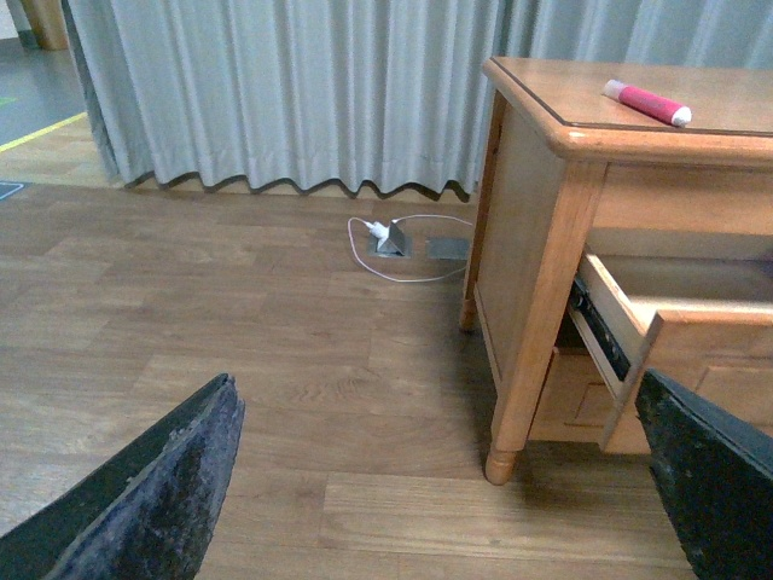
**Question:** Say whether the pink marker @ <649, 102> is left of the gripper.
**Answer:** nope

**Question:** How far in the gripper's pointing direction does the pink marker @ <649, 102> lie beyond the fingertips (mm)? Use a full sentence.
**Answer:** The pink marker @ <649, 102> lies ahead of the gripper tips, along the gripper axis, by 368mm.

